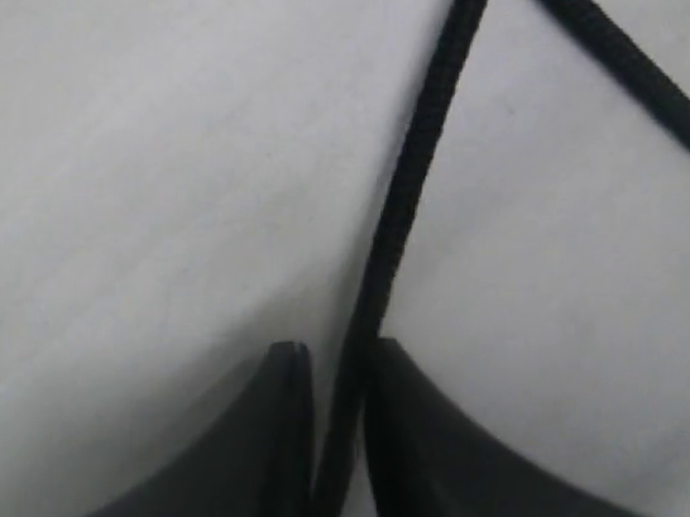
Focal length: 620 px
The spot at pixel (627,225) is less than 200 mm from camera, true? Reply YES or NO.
YES
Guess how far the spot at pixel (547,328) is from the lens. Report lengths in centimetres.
about 13.3 cm
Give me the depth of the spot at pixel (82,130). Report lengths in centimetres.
about 12.3 cm
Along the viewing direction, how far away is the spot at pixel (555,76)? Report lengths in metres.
about 0.130 m
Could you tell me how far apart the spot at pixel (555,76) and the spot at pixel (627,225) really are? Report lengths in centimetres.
about 3.5 cm
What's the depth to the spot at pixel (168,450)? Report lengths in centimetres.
about 12.8 cm
